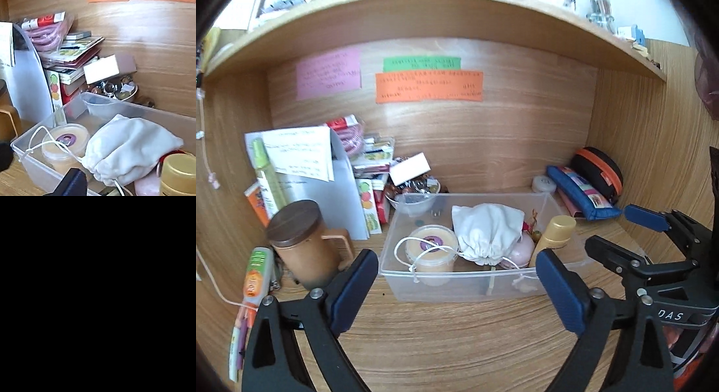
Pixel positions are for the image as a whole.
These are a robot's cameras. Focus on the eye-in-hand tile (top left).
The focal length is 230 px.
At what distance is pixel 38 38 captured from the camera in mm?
412

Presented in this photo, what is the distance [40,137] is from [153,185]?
174 millimetres

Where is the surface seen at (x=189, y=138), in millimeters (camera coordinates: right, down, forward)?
(122, 55, 283)

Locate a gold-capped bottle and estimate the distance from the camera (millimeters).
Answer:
(186, 191), 164 millimeters

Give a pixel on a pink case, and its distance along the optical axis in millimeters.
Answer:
[147,191], 228 millimeters

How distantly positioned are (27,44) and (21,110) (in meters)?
0.17

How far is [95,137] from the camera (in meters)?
0.25

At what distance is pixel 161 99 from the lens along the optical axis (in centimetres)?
44.0

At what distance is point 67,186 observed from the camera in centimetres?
9.2

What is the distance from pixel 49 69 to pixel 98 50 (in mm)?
112

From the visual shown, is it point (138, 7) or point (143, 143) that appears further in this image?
point (138, 7)

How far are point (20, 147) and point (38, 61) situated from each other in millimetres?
156

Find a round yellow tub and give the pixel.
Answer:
(64, 143)

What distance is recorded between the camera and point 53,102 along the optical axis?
42.6 centimetres

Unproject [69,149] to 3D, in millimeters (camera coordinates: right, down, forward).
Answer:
(-37, 62, 273)

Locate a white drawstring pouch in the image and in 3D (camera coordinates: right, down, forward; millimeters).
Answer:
[131, 149], at (34, 53, 229)

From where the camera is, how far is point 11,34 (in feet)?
1.06

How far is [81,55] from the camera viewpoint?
0.41 meters

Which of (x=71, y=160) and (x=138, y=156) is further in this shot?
(x=71, y=160)

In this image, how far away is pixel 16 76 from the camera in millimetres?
450
